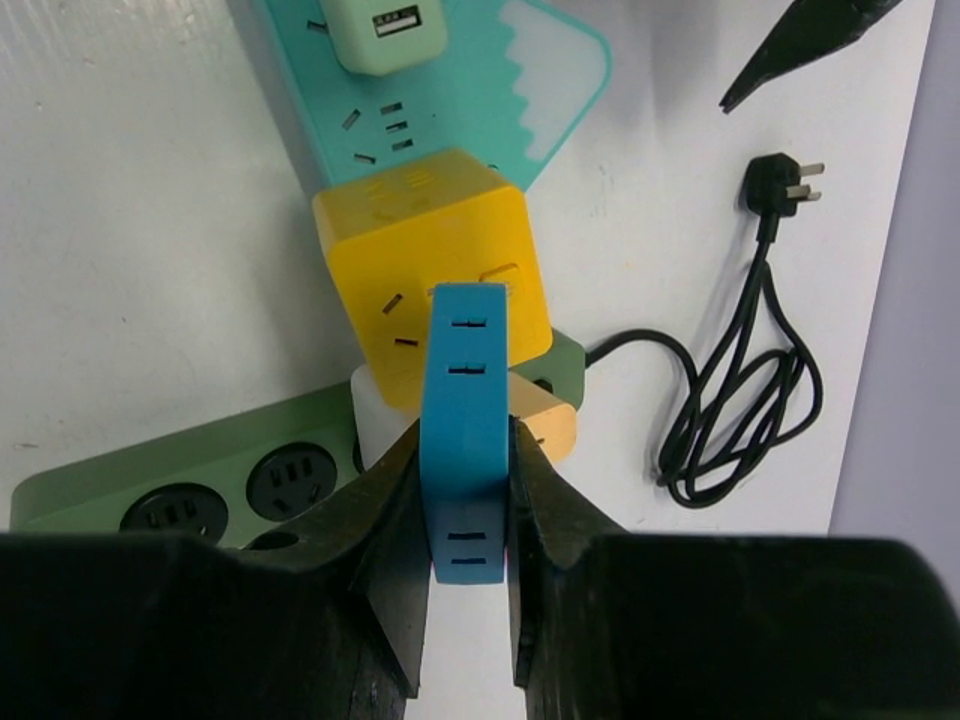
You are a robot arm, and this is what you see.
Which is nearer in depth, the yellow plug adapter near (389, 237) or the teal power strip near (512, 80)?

the yellow plug adapter

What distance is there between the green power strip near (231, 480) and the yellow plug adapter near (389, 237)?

around 5.0 inches

